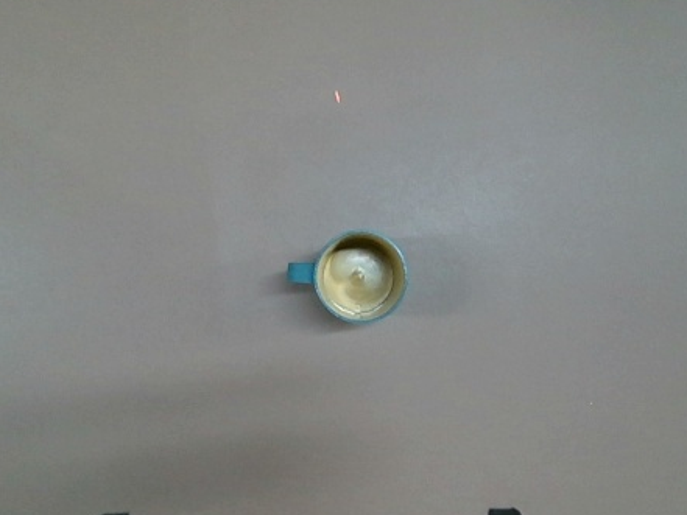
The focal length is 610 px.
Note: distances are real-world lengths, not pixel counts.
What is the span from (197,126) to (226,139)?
0.107 feet

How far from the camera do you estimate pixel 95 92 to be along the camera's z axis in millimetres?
626

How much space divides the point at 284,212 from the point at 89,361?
0.254 meters

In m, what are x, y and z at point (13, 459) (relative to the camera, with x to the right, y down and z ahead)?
(-0.345, 0.211, 0.615)

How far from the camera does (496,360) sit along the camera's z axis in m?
0.624

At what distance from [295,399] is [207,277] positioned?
0.508 feet

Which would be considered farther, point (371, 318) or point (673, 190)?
point (673, 190)

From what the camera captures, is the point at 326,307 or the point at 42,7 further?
the point at 42,7

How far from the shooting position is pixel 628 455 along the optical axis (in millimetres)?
623

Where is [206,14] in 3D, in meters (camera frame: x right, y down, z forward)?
(-0.139, -0.245, 0.630)

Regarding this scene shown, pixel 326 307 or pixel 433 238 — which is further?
pixel 433 238

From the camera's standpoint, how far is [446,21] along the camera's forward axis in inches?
24.93

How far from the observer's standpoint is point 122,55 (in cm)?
62.8

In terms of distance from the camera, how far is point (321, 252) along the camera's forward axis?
620 millimetres

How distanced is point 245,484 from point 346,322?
0.659 feet

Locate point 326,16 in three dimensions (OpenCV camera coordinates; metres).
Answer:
(-0.017, -0.245, 0.632)

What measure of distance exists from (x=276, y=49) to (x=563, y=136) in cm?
30.8

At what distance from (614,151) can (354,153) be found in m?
0.271

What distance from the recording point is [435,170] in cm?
62.9

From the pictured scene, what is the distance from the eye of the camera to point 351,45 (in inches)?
24.85

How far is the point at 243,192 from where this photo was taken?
2.053 ft
